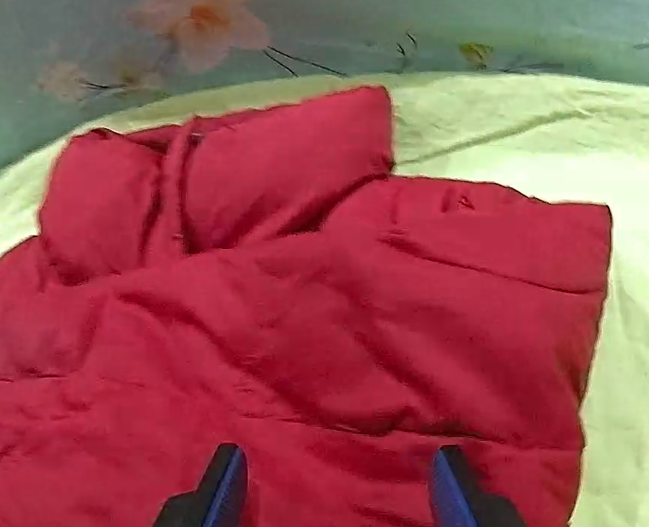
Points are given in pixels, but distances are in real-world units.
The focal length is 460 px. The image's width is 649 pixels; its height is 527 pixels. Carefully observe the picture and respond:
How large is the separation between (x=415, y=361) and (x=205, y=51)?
0.310 meters

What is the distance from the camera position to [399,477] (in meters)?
0.125

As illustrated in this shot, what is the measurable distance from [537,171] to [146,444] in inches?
10.80

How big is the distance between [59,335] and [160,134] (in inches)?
7.58

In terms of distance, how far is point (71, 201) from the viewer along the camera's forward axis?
0.972 feet

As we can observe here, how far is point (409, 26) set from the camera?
0.302m

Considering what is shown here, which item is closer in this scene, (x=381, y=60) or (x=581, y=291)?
(x=581, y=291)

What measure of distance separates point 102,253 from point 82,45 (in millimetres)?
207

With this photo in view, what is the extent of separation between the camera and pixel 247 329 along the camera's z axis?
0.527 ft

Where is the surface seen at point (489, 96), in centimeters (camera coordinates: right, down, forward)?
(11.7, -12.4, 30.5)

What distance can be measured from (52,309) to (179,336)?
8.7cm

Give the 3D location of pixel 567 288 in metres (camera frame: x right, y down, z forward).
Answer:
(0.086, 0.007, 0.147)

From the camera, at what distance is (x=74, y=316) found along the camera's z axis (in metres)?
0.196

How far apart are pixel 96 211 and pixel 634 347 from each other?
33.1 centimetres

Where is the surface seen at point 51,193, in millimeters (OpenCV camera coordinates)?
(-210, -61, 309)

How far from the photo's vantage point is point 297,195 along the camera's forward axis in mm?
254

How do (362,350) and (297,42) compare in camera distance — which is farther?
(297,42)

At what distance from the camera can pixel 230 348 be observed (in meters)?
0.161

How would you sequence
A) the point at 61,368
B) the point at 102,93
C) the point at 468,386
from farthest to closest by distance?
the point at 102,93 → the point at 61,368 → the point at 468,386

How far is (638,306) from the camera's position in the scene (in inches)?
7.78

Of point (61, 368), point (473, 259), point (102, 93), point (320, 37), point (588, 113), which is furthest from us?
point (102, 93)

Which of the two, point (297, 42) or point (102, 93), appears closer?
point (297, 42)

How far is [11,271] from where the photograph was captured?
0.988 feet
